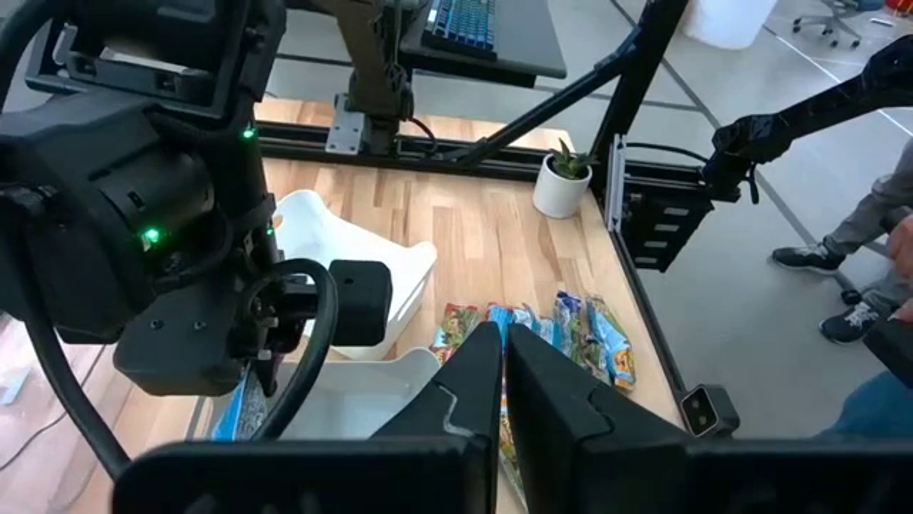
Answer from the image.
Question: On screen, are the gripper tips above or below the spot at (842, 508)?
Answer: In the picture, the gripper tips are above the spot at (842, 508).

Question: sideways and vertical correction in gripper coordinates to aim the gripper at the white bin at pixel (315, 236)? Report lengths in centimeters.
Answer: Move the gripper 17.3 centimeters to the left and 9.5 centimeters down.

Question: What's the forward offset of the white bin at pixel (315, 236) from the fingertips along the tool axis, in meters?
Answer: Around 0.398 meters forward.

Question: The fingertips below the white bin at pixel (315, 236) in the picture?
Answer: Yes.

